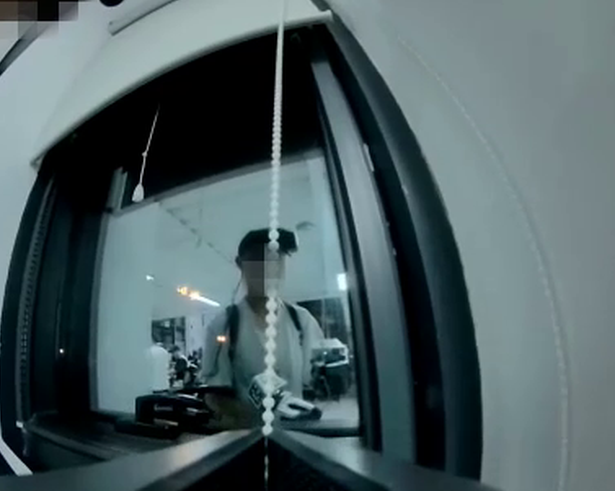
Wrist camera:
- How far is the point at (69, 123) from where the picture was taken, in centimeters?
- It's 46.2 cm away.
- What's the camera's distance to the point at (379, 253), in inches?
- Its depth is about 10.2 in.
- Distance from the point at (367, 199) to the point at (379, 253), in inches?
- Close to 2.6 in.
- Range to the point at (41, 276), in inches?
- 14.2 in or so.
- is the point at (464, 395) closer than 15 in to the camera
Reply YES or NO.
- YES.
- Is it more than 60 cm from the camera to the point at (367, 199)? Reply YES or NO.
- NO.
